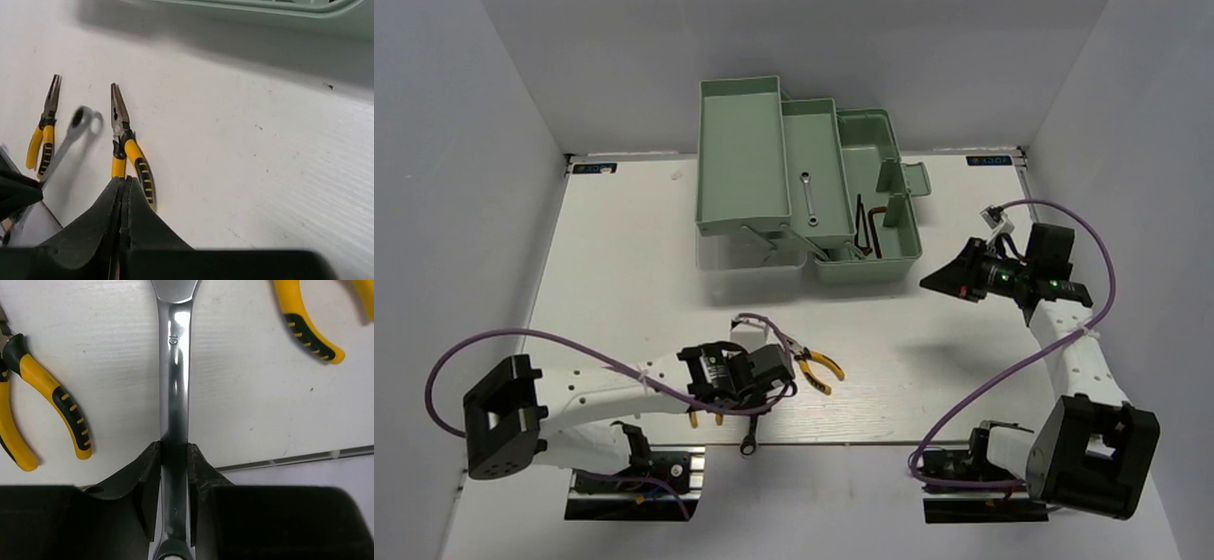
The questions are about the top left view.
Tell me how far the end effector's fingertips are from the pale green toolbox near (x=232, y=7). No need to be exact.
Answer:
0.12 meters.
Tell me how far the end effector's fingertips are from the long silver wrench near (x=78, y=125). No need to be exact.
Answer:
0.37 meters.
